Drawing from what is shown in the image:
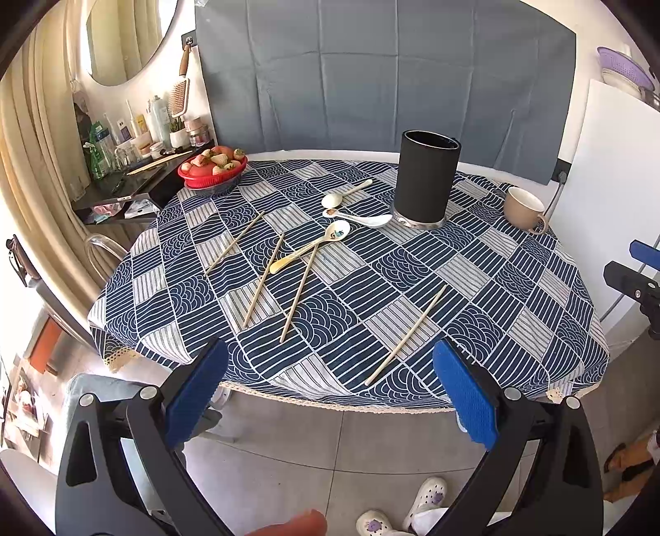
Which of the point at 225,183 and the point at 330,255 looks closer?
the point at 330,255

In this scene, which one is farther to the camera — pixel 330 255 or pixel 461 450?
pixel 461 450

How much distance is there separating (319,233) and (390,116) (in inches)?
17.66

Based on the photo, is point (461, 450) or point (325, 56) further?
point (461, 450)

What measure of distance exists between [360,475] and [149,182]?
116.1cm

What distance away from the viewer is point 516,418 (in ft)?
0.168

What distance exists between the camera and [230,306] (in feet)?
1.116

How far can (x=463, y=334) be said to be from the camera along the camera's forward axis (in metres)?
0.297

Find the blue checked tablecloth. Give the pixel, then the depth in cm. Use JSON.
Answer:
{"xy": [516, 297], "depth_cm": 33.0}

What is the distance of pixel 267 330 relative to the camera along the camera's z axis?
31.4 centimetres

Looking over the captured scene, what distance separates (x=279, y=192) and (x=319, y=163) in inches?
7.27

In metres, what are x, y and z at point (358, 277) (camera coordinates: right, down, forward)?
(0.043, 0.014, 0.373)

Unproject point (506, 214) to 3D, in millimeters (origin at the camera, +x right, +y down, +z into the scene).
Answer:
(401, -122, 461)

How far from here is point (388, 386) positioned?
260 millimetres

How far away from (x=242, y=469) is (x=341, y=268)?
89.9 cm

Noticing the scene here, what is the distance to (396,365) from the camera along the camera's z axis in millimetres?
275

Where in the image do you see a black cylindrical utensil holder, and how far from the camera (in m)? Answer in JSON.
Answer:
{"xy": [427, 177], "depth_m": 0.382}

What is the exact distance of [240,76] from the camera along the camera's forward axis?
0.564 metres

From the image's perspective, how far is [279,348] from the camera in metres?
0.297

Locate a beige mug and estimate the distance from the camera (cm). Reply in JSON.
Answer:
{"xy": [524, 208], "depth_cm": 40.5}
